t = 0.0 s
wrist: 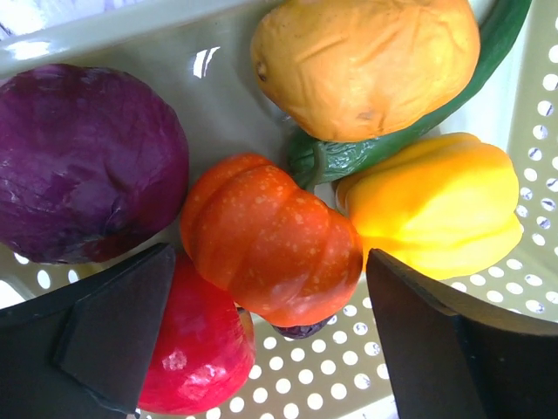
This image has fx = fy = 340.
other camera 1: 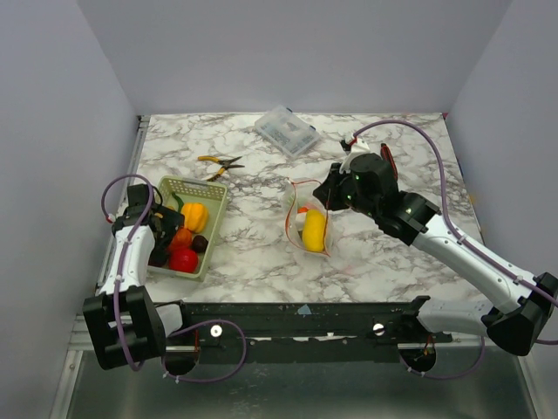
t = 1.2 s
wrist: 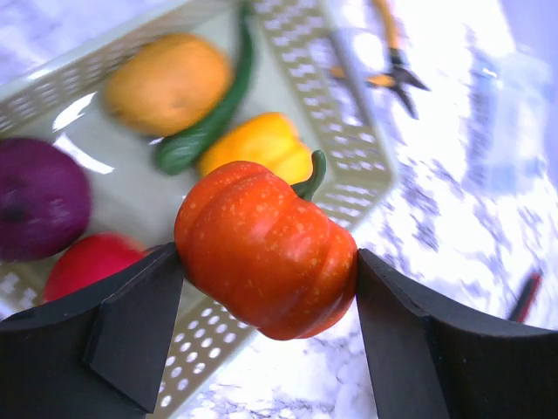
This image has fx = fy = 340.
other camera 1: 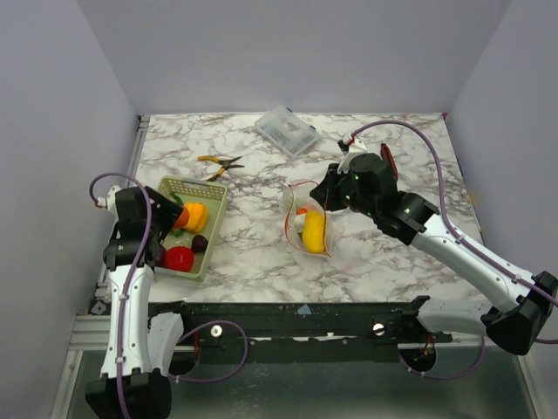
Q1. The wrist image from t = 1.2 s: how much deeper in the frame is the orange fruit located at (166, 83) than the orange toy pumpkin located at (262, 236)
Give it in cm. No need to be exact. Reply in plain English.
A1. My estimate is 10cm.

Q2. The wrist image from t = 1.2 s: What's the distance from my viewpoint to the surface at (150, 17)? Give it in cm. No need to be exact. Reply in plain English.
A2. It's about 19cm away.

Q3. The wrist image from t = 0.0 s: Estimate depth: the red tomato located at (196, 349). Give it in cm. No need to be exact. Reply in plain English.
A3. Somewhere near 14cm.

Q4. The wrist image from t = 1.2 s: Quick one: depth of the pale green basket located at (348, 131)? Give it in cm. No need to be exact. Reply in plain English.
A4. Approximately 31cm.

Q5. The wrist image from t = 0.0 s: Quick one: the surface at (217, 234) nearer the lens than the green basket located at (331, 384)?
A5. yes

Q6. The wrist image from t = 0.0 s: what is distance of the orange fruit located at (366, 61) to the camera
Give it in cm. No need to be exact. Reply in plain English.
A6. 11cm or so.

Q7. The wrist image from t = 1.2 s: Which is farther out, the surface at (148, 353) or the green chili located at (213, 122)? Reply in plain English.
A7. That's the green chili located at (213, 122).

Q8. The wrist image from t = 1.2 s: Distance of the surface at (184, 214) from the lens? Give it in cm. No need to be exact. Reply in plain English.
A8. Approximately 13cm.

